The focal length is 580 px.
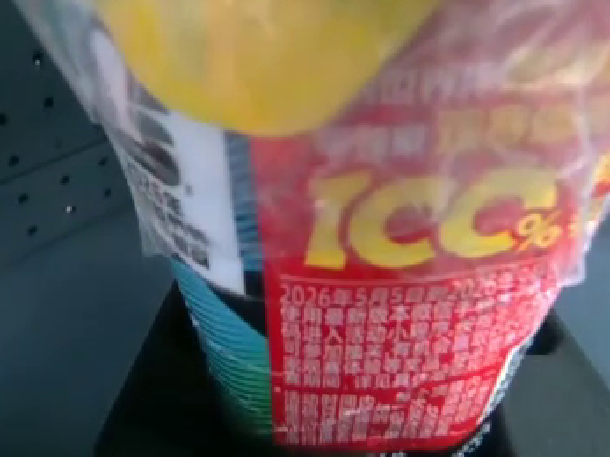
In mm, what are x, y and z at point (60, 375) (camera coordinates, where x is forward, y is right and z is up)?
(286, -121, -73)

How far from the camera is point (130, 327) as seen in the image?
1.016 feet

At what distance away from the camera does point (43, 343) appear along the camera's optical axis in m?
0.296

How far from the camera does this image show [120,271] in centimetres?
33.6

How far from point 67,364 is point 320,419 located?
0.857 feet

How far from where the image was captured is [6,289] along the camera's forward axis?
31.6cm

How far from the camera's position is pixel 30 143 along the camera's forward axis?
29.3 cm

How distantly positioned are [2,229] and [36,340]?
63 mm

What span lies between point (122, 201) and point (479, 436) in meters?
0.328

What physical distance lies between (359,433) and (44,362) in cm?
26.6

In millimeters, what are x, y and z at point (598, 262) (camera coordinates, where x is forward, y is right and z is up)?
(391, 198, -23)

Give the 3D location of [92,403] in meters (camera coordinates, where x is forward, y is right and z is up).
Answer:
(0.279, -0.102, -0.084)

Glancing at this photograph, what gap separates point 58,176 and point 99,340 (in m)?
0.093

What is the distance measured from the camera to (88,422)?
0.892 ft

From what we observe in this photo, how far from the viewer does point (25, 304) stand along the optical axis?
0.310 metres

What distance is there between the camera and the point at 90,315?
312mm

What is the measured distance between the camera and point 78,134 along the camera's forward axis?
31.3 cm

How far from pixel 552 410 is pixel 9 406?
270 mm
